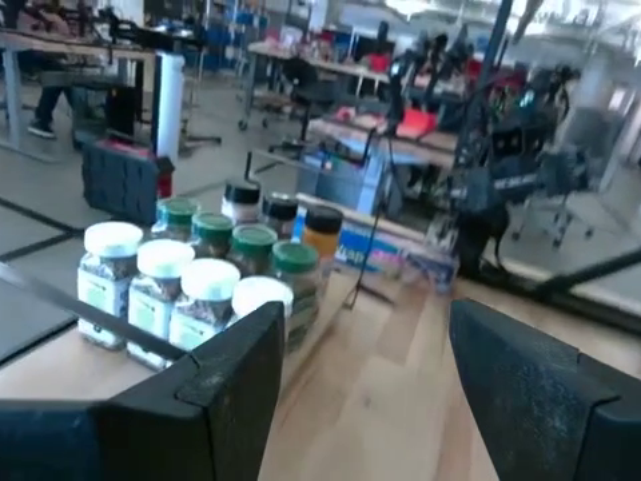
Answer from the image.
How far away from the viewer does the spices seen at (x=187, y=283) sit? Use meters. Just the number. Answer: 0.324
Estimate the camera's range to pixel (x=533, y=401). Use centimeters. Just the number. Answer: 7.0
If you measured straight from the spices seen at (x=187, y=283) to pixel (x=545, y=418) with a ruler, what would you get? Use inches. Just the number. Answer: 11.4
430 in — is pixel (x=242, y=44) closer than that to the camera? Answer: Yes
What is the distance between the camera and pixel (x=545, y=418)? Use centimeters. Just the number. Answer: 6.7
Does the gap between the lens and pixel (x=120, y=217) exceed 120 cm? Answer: Yes
